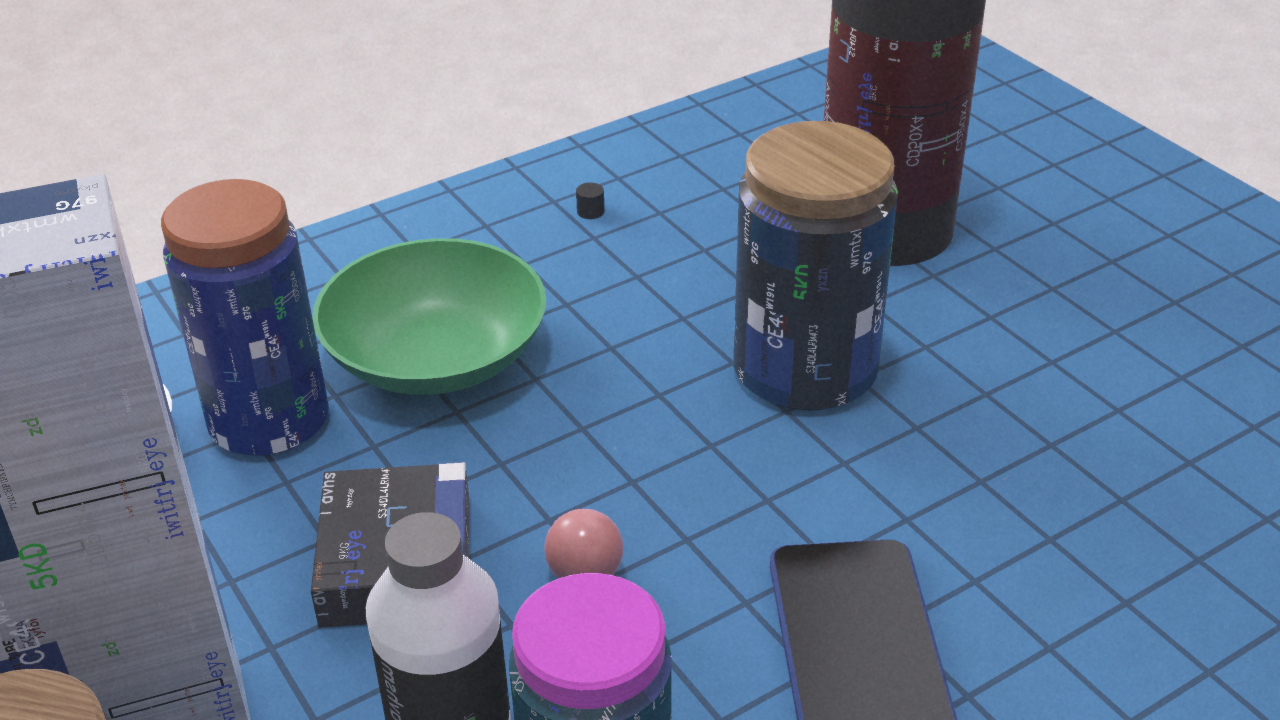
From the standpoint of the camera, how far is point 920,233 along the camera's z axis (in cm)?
95.3

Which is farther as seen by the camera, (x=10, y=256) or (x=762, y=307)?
(x=762, y=307)

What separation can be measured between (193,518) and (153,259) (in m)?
1.926

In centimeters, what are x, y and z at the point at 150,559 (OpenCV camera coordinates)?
(-18.9, 7.7, 59.7)

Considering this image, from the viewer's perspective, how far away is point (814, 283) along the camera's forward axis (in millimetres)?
798

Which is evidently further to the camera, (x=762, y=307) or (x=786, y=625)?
(x=762, y=307)

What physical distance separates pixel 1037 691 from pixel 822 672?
99 millimetres

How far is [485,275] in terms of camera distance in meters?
0.927

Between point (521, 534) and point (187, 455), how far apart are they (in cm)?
19.5

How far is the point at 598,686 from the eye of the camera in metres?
0.574

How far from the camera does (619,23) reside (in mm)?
3022

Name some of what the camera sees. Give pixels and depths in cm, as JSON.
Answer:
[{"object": "jar", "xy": [245, 315], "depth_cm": 77.1}]

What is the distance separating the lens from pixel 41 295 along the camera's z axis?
0.513 metres

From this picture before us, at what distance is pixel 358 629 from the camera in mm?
741

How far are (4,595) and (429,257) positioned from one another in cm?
39.5

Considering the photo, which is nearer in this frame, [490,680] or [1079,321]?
[490,680]

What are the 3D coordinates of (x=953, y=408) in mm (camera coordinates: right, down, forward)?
(175, 27, 860)

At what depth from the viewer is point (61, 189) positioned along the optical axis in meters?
0.544
